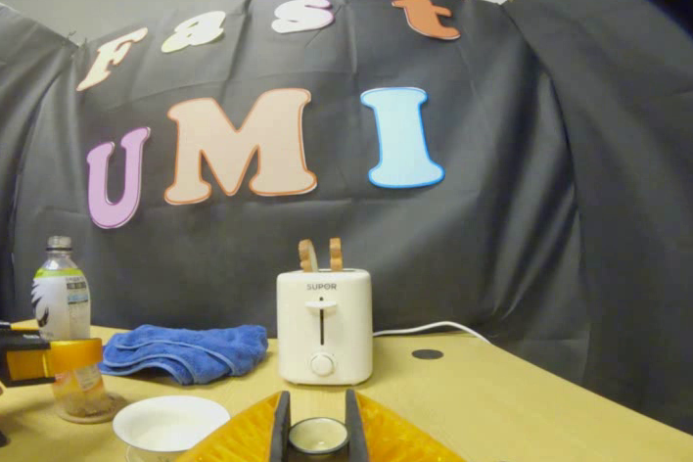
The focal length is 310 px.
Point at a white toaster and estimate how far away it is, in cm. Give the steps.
Pixel: (326, 296)
Endpoints: (277, 326), (371, 326)
Size in the image = 371 - 277 = 94 px
True size ≈ 13.2 cm
Depth = focal length × true size / size in the image = 310 × 13.2 / 94 = 43.5 cm
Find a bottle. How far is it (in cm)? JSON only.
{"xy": [61, 286], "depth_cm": 23.9}
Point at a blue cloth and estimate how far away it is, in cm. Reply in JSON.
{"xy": [208, 354], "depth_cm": 44.5}
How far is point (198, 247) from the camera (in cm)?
79.1
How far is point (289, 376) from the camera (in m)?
0.432
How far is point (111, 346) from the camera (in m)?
0.453
